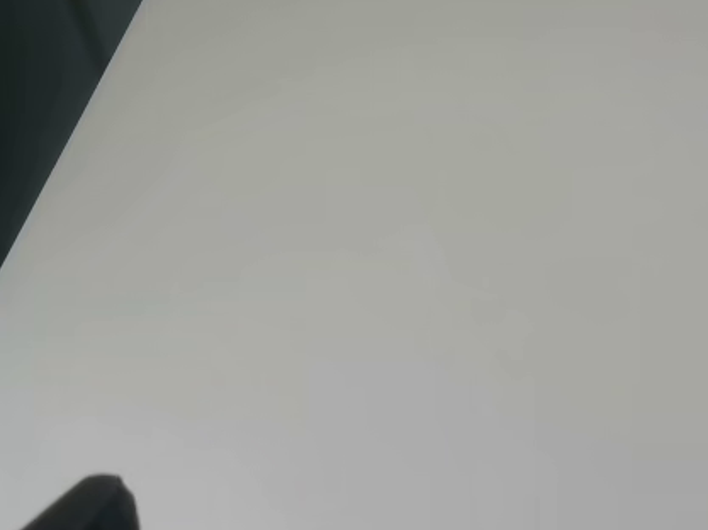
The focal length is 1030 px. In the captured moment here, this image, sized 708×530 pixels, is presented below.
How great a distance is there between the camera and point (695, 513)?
0.393m

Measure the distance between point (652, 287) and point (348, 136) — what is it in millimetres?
176

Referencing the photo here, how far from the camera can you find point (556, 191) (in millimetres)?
506

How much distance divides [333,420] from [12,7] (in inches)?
26.27

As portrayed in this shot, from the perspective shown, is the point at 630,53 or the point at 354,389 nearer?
the point at 354,389

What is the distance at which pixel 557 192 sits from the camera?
0.505 m

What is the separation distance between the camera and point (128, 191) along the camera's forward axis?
1.721ft

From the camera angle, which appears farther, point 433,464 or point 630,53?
point 630,53

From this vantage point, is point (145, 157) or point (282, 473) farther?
point (145, 157)

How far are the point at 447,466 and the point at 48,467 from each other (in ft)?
0.522

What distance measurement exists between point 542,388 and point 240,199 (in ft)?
0.591

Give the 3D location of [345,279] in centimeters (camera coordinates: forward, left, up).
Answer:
(47.9, 0.4, -0.7)

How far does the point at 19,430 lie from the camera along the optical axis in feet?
1.433

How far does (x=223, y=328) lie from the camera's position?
18.32 inches

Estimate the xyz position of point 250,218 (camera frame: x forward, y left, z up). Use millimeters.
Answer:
(508, 51, 23)

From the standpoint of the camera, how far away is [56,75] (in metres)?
1.004

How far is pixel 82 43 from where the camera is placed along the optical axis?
971 mm

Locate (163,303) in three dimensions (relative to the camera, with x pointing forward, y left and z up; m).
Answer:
(0.477, 0.086, -0.017)

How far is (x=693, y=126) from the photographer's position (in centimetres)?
52.8

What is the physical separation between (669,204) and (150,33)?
1.022 feet

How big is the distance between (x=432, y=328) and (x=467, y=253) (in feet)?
0.153
